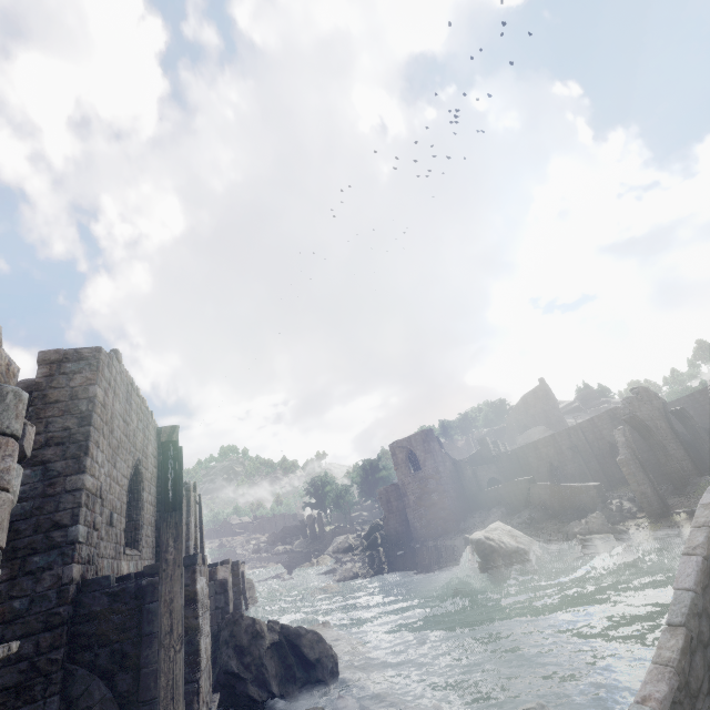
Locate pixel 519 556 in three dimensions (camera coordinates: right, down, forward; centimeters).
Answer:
(1030, 1259, 2220)

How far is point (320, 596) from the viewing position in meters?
31.5

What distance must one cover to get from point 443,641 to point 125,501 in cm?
1466

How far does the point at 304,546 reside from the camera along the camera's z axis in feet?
209

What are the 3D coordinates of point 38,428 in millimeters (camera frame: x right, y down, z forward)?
(-7221, 1682, 8094)

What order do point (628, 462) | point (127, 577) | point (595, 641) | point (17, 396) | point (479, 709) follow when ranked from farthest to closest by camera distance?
point (628, 462) > point (595, 641) > point (479, 709) > point (127, 577) > point (17, 396)

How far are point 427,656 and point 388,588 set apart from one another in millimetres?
18875

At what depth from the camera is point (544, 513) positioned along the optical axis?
3078 centimetres

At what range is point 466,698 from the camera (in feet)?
34.2

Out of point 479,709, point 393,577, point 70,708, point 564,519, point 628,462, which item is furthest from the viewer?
point 393,577

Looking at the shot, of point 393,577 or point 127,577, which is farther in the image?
point 393,577

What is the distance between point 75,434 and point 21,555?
2.44 metres

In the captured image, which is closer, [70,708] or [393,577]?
[70,708]

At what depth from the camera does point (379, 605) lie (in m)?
25.7

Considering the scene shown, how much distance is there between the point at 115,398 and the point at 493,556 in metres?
22.7

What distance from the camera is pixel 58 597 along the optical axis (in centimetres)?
684

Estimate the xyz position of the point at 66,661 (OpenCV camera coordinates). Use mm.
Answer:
(-5403, 5735, 6637)

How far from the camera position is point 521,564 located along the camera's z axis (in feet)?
72.2

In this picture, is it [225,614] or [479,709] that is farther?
[225,614]

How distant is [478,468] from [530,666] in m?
33.3

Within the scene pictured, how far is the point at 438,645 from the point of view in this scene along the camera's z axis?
15.7 metres

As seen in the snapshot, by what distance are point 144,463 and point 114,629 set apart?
8.59m

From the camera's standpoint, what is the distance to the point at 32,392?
8453 millimetres
